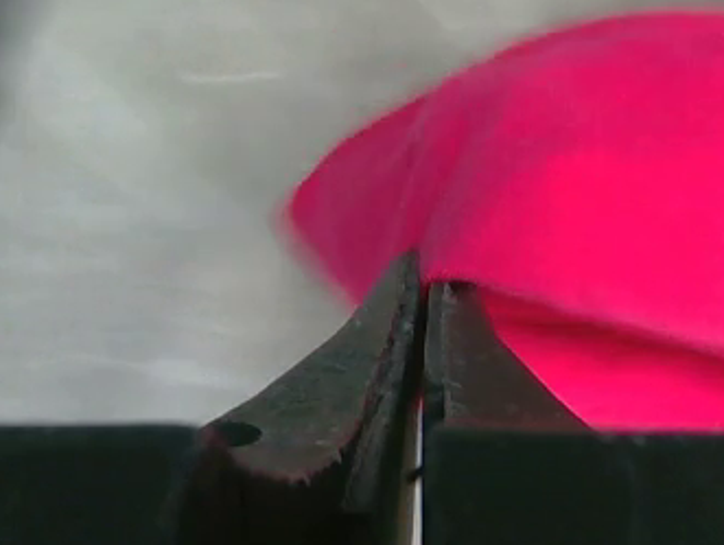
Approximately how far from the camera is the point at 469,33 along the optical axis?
11.88 inches

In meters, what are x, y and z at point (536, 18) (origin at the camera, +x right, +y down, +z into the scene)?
(0.064, -0.093, 0.302)

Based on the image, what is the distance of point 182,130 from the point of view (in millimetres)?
305

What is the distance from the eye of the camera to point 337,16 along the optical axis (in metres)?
0.295

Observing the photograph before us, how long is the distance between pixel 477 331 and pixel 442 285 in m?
0.020

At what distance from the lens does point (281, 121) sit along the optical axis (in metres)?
0.307

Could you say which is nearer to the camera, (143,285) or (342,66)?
(342,66)

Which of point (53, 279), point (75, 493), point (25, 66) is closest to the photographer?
point (75, 493)

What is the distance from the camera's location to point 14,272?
0.319 meters

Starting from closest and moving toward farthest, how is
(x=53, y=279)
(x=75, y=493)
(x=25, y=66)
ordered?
1. (x=75, y=493)
2. (x=25, y=66)
3. (x=53, y=279)

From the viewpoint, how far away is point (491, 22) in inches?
11.86

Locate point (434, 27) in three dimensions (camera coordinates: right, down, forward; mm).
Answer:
(26, -88, 300)

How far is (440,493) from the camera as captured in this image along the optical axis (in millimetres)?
34

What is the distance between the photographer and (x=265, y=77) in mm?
301

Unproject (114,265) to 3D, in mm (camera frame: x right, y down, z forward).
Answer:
(-88, -3, 322)

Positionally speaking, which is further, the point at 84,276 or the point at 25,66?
the point at 84,276

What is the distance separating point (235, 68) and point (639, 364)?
171 millimetres

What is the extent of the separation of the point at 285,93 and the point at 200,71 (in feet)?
0.098

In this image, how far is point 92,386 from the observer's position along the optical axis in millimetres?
339

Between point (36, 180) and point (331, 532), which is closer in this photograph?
point (331, 532)

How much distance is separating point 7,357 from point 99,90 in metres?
0.105

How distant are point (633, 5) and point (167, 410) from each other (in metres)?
0.234

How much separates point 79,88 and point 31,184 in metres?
0.038
